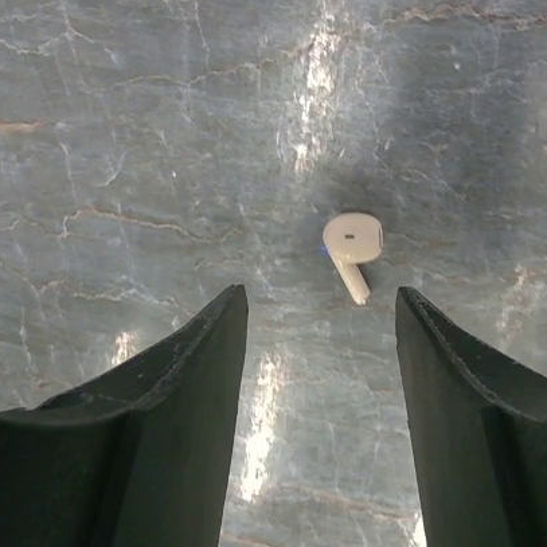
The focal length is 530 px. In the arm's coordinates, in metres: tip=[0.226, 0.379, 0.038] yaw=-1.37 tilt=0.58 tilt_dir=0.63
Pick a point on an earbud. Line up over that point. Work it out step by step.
Earbud: pixel (352, 237)
Going straight down, the gripper lands at: (338, 270)
Gap right in the picture ≈ 0.006 m
Gap up in the picture ≈ 0.015 m
Picture right, in the arm's axes = (cos(yaw), sin(yaw)) = (cos(-1.37), sin(-1.37)) = (0.199, -0.980)
Picture up, in the arm's axes = (-sin(yaw), cos(yaw)) = (0.980, 0.199)
Move = gap right × picture right + gap up × picture up = 0.006 × (0.199, -0.980) + 0.015 × (0.980, 0.199) = (0.016, -0.003) m
Target = tip + move = (0.226, 0.379) + (0.016, -0.003) = (0.242, 0.376) m
Distance to move = √(0.016² + (-0.003)²) = 0.016 m
Lined up to begin with (within 0.02 m)? 0.016 < 0.02, so yes
